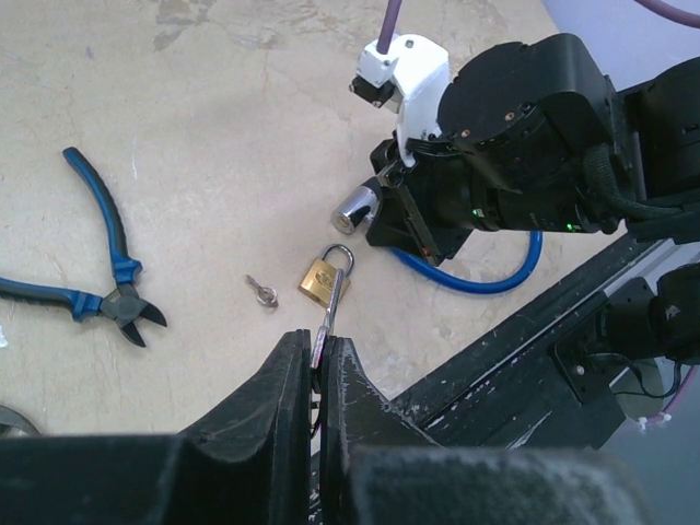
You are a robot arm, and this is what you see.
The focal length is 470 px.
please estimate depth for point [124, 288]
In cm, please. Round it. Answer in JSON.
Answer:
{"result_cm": 32}
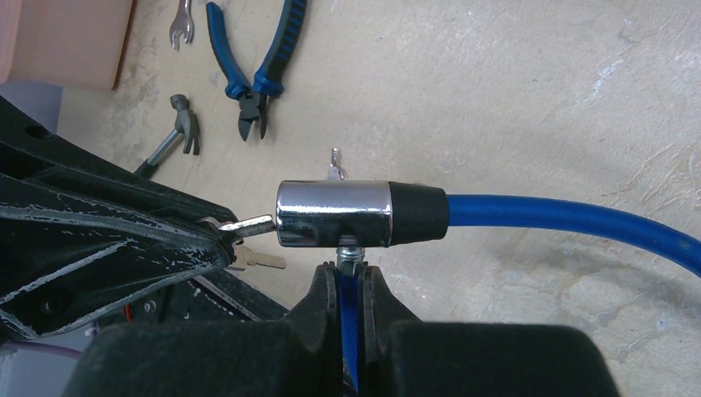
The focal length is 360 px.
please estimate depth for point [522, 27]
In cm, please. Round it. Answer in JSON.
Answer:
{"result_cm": 22}
